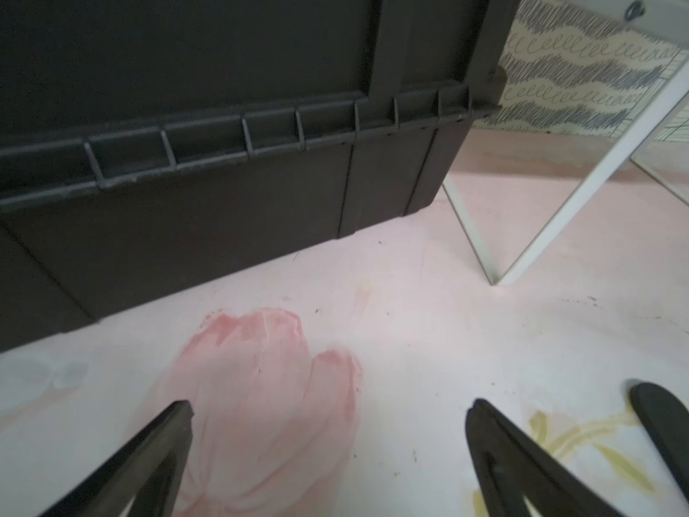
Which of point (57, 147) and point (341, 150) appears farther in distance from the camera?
point (341, 150)

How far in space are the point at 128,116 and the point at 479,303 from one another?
9.12 inches

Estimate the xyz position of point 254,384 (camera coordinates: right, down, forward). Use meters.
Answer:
(-0.052, 0.067, 0.164)

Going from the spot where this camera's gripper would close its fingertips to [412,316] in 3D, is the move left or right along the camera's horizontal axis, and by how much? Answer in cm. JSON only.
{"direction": "right", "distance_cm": 5.2}

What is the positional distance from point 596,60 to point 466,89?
14.41 inches

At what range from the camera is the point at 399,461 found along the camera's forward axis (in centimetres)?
15.2

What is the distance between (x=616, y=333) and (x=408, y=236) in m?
0.16

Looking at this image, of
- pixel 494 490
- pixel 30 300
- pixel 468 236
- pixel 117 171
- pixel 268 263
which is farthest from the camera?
pixel 468 236

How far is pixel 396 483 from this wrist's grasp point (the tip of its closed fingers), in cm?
7.9

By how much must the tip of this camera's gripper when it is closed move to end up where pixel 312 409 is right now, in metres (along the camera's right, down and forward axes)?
(-0.013, 0.029, 0.064)

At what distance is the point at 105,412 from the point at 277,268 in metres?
0.12

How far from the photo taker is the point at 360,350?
18.6 centimetres

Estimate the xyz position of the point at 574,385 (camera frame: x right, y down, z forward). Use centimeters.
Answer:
(14.4, 7.4, 19.0)

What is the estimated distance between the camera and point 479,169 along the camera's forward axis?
34.1cm

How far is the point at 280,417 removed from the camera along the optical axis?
0.511ft

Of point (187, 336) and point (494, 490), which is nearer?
point (494, 490)

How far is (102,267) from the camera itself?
0.471 ft

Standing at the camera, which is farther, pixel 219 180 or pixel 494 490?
pixel 219 180

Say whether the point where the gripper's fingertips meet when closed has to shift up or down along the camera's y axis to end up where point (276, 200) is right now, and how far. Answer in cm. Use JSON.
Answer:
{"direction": "up", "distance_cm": 8.1}

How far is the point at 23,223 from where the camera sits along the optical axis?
4.26 inches

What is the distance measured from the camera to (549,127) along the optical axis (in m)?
0.46

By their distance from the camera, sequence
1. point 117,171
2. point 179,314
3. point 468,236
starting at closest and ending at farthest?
point 117,171 → point 179,314 → point 468,236

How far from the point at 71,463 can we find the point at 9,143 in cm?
13.4

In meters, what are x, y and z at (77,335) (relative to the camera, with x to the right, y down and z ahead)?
(-0.161, 0.043, 0.167)

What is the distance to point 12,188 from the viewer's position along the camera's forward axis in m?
0.10

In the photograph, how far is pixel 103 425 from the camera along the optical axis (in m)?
0.14

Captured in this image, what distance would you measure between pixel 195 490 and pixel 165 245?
113mm
